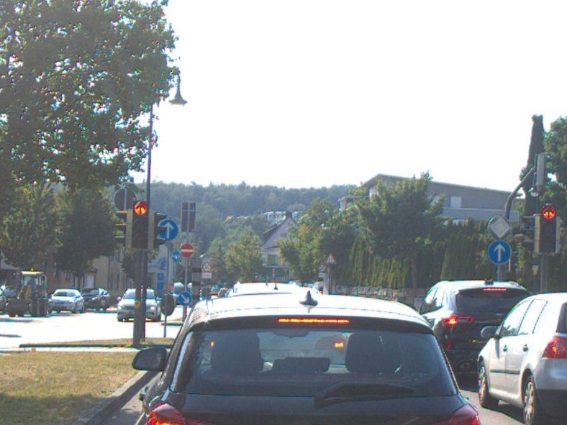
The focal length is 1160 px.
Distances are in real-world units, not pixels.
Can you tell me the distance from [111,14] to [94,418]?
26.1 feet

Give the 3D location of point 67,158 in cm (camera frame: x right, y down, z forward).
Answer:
(-304, -72, 1637)

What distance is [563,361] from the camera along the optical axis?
12.1 m

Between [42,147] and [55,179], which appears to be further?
[55,179]

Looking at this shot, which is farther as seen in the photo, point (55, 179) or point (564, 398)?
point (55, 179)

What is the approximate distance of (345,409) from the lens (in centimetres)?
496

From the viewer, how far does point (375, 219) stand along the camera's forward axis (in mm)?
62084

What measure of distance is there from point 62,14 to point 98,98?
2.07 meters

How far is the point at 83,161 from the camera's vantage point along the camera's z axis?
16864 millimetres

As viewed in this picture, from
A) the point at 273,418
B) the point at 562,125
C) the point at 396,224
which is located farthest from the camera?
the point at 396,224

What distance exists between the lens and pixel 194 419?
4.89m

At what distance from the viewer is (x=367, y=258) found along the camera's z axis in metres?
76.1

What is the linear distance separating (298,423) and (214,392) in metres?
0.38

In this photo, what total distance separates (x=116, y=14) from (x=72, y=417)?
18.9 ft

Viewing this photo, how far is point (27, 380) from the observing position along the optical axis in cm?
1681

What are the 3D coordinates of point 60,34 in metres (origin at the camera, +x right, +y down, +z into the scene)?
(-3.23, -2.46, 16.96)

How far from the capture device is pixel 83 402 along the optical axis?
13376 mm

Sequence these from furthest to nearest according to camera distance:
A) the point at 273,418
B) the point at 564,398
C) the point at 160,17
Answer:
the point at 160,17 > the point at 564,398 > the point at 273,418

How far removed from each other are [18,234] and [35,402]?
209ft

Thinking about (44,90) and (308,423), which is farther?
(44,90)

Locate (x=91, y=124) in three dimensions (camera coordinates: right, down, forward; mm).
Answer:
(-2652, -1149, 16085)

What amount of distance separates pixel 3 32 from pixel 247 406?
42.1 ft

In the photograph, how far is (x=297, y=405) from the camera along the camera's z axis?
4860 millimetres
